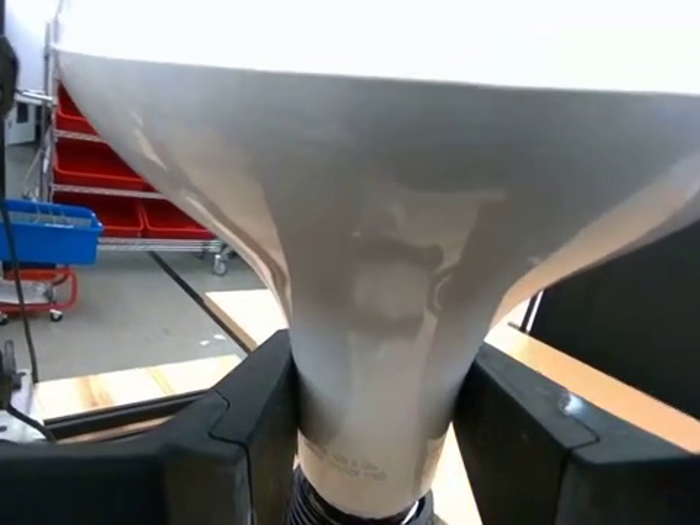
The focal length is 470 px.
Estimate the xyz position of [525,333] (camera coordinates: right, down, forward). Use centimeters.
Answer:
(49.5, 20.0, 134.8)

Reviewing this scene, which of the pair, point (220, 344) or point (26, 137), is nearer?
point (220, 344)

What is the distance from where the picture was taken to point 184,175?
0.06 metres

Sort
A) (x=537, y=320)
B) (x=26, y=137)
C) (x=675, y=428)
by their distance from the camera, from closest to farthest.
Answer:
1. (x=675, y=428)
2. (x=537, y=320)
3. (x=26, y=137)

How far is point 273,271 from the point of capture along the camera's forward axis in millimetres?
72

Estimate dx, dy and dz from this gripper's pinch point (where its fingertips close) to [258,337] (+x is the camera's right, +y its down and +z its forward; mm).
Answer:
(-181, 125, 783)

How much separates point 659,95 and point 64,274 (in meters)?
2.90

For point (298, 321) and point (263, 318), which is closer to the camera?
point (298, 321)

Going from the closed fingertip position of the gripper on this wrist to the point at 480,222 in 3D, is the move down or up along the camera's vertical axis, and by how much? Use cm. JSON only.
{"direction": "up", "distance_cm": 2.4}

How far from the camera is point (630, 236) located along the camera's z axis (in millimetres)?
63

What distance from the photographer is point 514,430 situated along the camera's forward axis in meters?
0.07

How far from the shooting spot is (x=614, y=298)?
45.51 inches

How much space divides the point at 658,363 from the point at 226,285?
2.66 metres

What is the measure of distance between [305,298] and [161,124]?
31 mm

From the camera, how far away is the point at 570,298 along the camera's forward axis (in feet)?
4.09

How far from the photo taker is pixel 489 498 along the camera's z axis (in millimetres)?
80

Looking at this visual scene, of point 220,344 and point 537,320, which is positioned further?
point 220,344

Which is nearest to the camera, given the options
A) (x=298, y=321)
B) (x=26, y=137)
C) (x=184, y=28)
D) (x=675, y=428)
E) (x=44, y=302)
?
(x=184, y=28)

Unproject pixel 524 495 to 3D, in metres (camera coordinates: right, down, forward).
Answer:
(0.025, 0.034, 0.069)

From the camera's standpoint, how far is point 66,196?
9.901 ft

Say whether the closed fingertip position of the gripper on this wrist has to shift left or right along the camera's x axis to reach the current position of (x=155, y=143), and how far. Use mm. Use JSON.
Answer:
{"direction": "left", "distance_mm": 30}

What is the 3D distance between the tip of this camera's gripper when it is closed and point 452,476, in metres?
0.60

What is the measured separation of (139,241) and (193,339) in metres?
1.19

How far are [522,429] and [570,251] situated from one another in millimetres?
27

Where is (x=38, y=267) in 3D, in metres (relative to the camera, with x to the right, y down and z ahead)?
(-1.647, 0.027, 2.396)

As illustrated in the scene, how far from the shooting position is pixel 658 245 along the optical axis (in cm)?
108.1

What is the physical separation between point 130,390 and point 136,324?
193.7 centimetres
